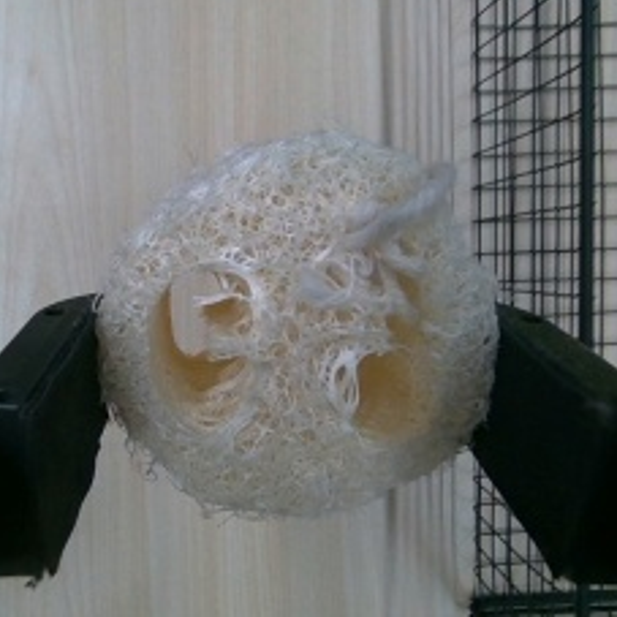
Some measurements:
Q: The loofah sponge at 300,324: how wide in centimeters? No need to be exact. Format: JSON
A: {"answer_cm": 6}
